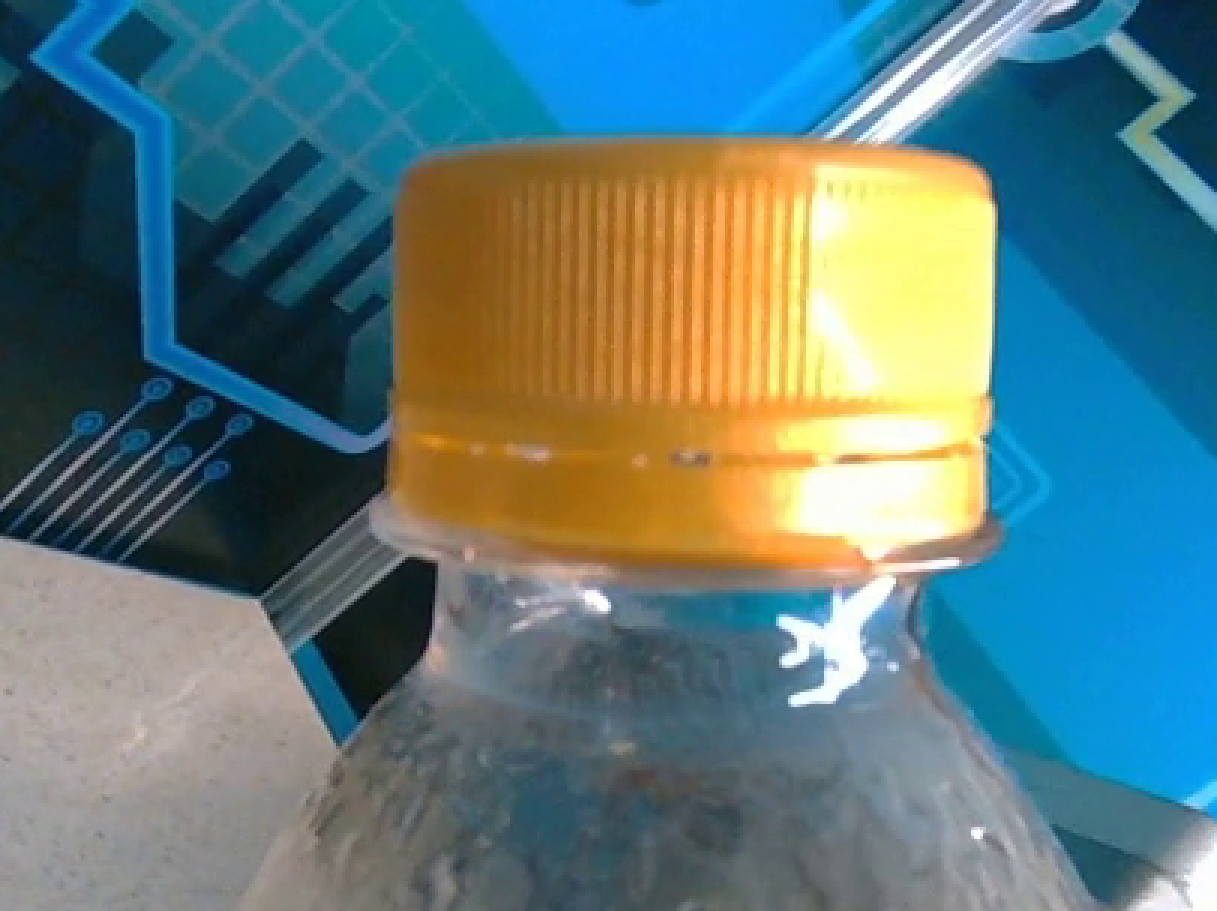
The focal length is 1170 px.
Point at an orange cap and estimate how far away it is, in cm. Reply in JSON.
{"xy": [693, 337], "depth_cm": 6.6}
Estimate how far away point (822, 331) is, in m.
0.067
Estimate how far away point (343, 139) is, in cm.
61.7
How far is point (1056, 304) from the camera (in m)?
0.794
